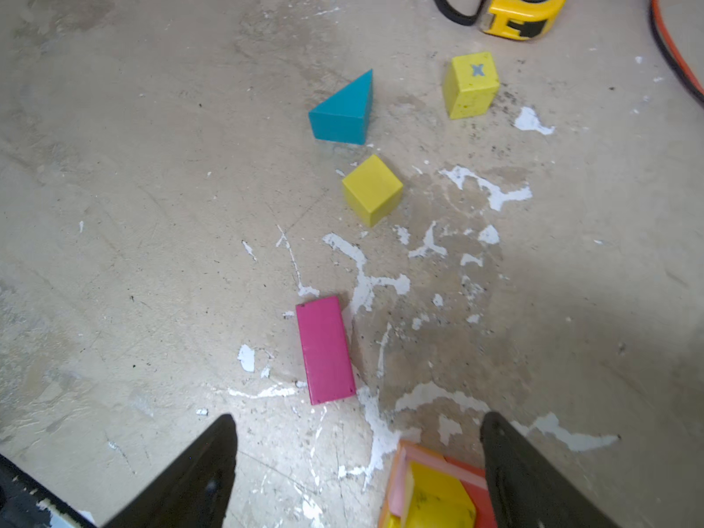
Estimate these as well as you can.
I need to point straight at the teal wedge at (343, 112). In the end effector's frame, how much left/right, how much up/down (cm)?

To line the gripper up with the teal wedge at (343, 112) in its own frame, it should move 1 cm to the left and 8 cm up.

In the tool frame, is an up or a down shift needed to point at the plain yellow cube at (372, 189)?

You'd move up.

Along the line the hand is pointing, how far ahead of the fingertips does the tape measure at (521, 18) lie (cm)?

Around 23 cm to go.

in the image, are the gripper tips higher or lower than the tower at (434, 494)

In the image, the gripper tips appear higher than the tower at (434, 494).

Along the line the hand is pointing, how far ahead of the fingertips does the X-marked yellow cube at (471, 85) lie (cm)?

Around 18 cm to go.

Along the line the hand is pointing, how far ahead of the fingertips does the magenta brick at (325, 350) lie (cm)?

Around 9 cm to go.

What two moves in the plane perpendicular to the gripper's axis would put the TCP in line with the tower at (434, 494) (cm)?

The in-plane displacement from the gripper axis to the tower at (434, 494) amounts to 4 cm to the right and 6 cm down.

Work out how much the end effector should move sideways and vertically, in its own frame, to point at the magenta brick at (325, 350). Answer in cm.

Move 2 cm to the left and 5 cm down.

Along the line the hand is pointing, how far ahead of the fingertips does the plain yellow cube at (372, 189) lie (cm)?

Around 13 cm to go.

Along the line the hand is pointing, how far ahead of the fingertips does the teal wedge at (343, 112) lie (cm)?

Around 17 cm to go.

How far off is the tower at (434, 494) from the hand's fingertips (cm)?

I estimate 7 cm.

